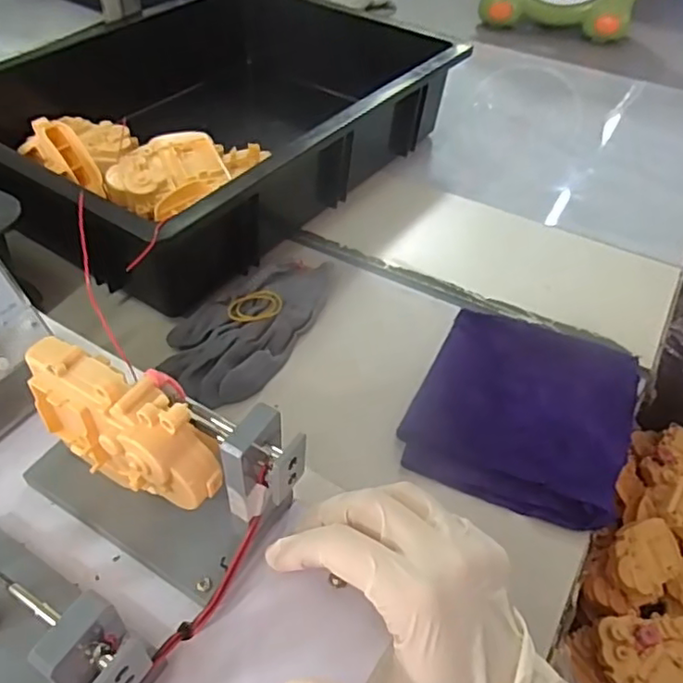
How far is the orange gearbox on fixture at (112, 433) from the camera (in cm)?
27.2
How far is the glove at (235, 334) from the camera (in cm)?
48.0
